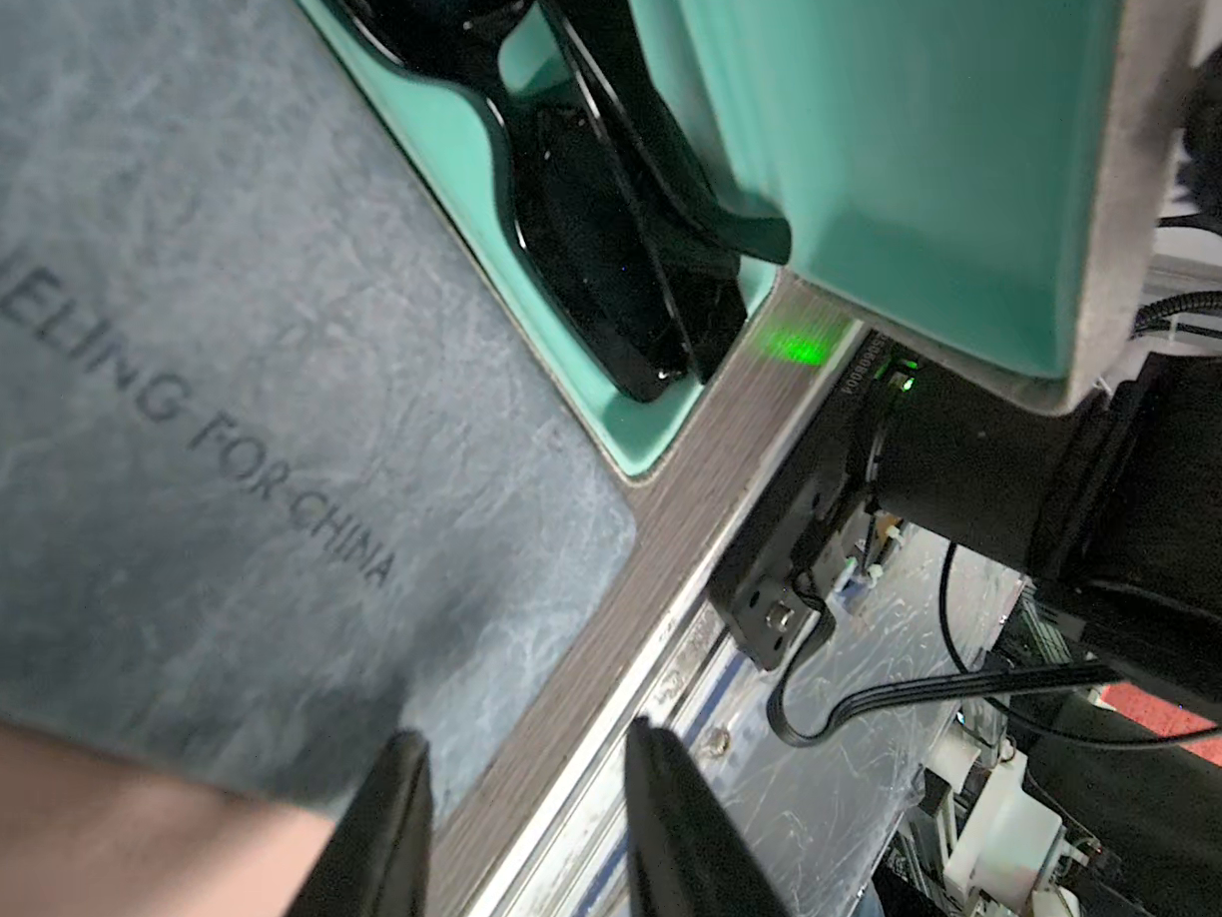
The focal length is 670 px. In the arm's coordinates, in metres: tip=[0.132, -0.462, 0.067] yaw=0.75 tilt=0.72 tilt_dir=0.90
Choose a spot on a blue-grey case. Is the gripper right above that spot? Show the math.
Blue-grey case: at (12, 283)
Going straight down, the gripper lands at: (461, 710)
Offset right in the picture ≈ -0.042 m
Offset up in the picture ≈ 0.069 m
Picture right, in the arm's axes = (cos(yaw), sin(yaw)) = (cos(0.75), sin(0.75)) = (0.732, 0.682)
Picture up, in the arm's axes = (-sin(yaw), cos(yaw)) = (-0.682, 0.732)
Move = offset right × picture right + offset up × picture up = -0.042 × (0.732, 0.682) + 0.069 × (-0.682, 0.732) = (-0.078, 0.022) m
New position = tip + move = (0.132, -0.462) + (-0.078, 0.022) = (0.054, -0.440) m
Distance to move = √((-0.078)² + 0.022²) = 0.081 m
Lined up (within 0.02 m)? 0.081 ≥ 0.02, so no
